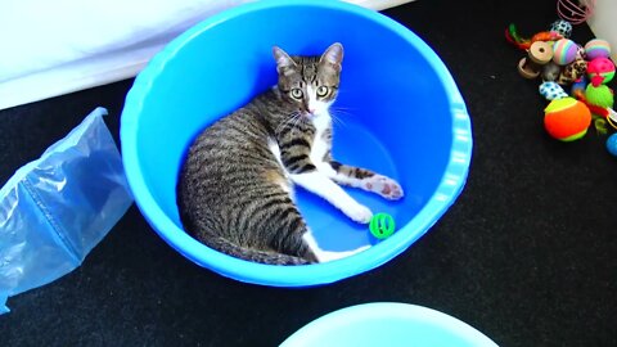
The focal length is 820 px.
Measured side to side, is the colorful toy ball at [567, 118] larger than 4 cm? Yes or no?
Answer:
Yes.
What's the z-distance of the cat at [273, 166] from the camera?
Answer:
114.1 cm.
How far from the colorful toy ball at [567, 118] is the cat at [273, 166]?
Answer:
44.3 cm.
